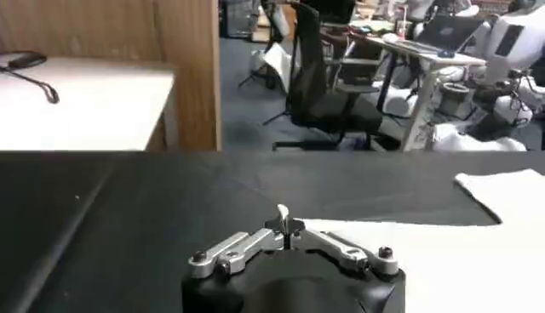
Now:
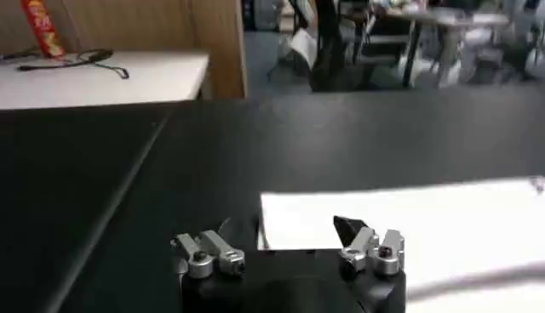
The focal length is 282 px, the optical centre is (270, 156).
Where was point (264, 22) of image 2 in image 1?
[236, 29]
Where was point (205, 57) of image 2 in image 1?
[170, 76]
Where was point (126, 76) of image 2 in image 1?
[54, 100]
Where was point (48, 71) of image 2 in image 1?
out of view
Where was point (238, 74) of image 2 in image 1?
[210, 99]
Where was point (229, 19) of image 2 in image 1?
[203, 34]
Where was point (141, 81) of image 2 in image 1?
[78, 107]
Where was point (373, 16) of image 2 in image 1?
[353, 41]
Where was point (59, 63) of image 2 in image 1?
out of view
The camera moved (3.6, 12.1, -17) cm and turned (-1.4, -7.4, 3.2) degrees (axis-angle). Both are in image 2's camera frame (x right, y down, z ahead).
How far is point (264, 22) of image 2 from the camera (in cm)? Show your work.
Match in image 1: (236, 29)
Lens distortion: small
With the camera's turn undone = (236, 29) rotated by (1.4, 7.4, -3.2) degrees = (265, 23)
Shift in x = 265 - 264 = 1 px, too small to triangulate
Depth by eye ≈ 584.2 cm
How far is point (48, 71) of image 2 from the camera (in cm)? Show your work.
Match in image 1: out of view, so can't triangulate
Depth by eye ≈ 93.3 cm
